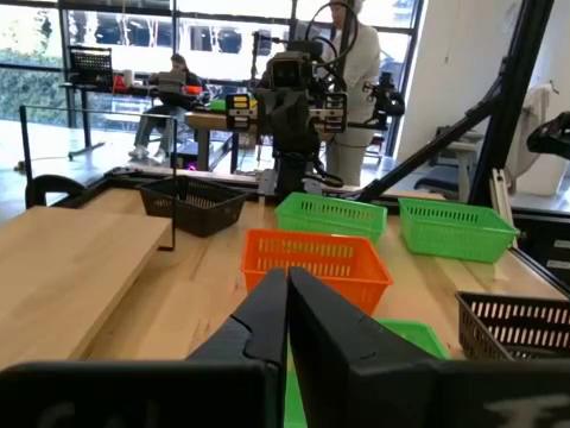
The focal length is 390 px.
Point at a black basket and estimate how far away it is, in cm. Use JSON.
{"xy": [210, 215], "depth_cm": 57.6}
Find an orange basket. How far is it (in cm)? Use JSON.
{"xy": [339, 257], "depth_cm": 49.9}
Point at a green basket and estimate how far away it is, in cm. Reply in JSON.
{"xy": [450, 230], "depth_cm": 56.7}
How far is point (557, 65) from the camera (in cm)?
269.7
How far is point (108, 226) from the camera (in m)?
0.49
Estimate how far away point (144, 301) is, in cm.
41.5
